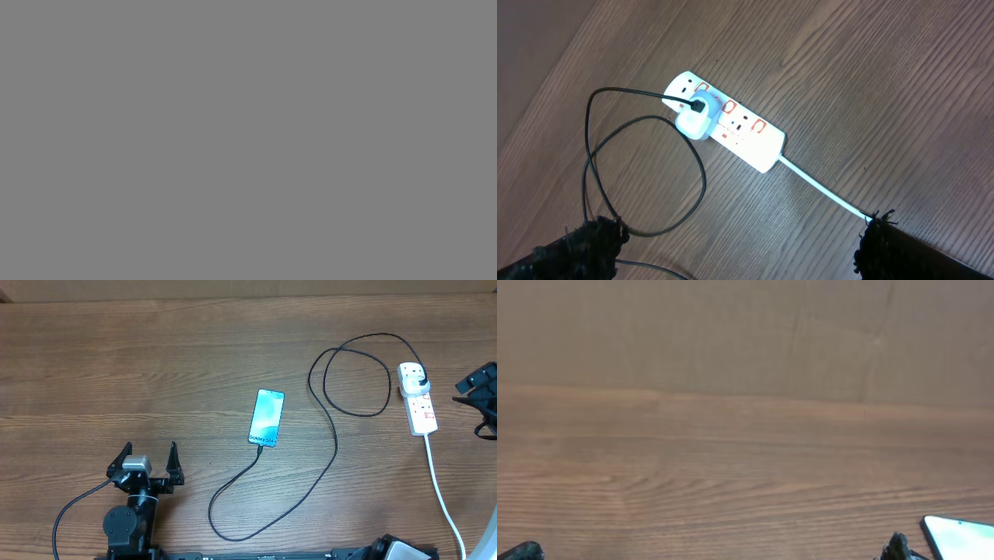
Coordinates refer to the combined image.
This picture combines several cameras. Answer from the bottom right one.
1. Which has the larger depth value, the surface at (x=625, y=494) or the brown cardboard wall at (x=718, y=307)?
the brown cardboard wall at (x=718, y=307)
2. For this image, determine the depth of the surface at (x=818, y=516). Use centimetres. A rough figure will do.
37cm
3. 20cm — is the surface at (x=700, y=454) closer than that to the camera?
no
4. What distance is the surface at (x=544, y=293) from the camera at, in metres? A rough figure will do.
0.53m
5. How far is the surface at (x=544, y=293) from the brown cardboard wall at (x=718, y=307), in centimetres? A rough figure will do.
27cm
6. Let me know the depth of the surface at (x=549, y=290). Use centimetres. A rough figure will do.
52cm
